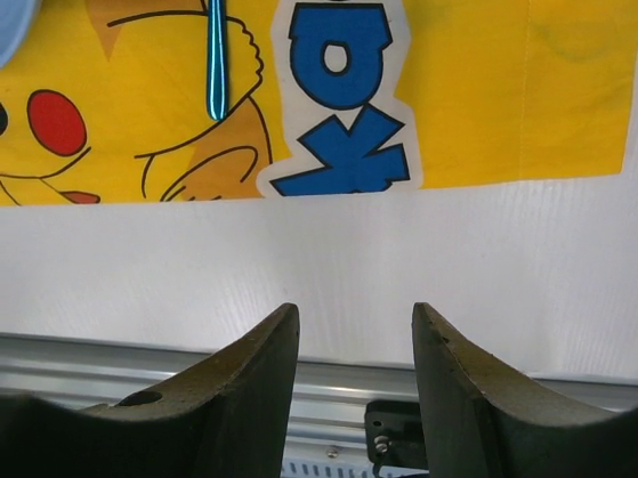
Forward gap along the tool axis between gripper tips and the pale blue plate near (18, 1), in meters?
0.118 m
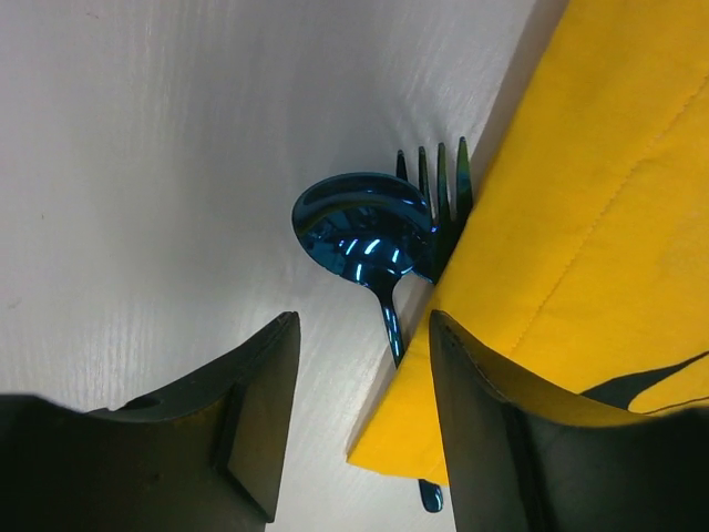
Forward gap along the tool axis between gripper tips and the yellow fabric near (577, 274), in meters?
0.012 m
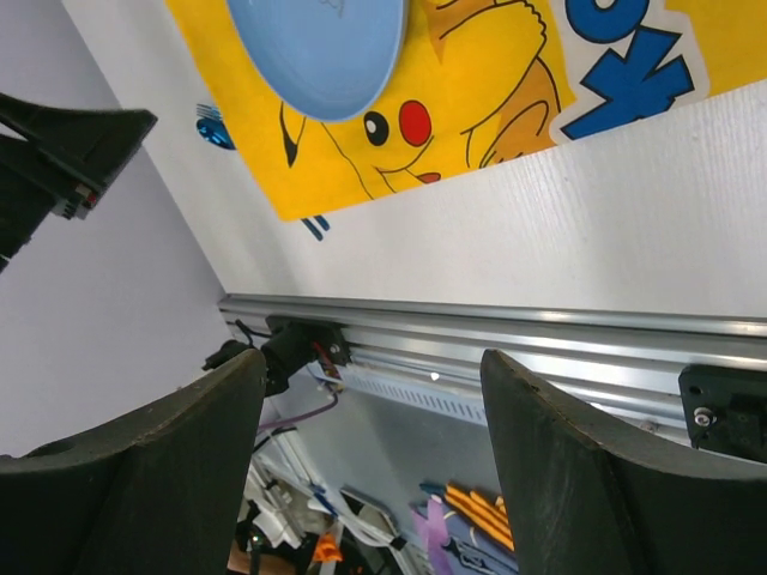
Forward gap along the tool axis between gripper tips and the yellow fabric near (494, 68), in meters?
0.225 m
